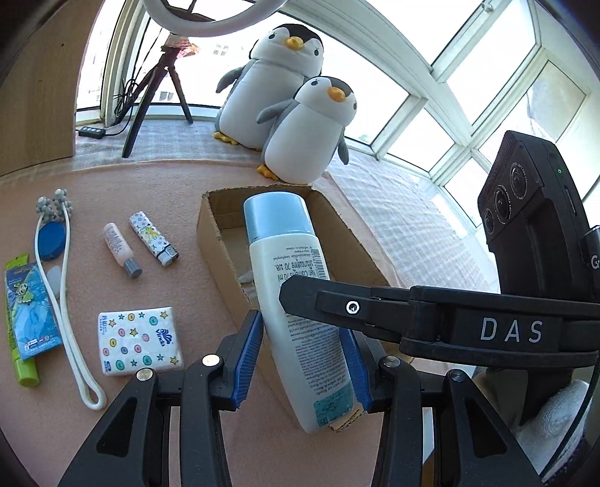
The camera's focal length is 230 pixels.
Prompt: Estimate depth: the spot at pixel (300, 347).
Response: 10.8 centimetres

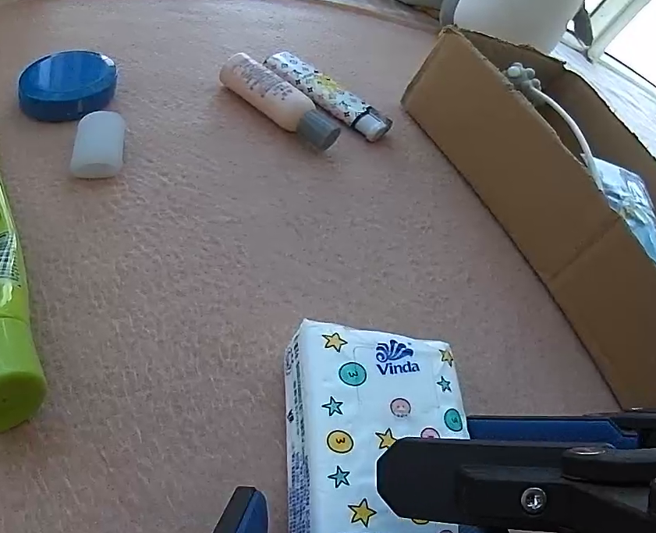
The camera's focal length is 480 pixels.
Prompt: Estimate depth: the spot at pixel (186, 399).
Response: 13.9 centimetres

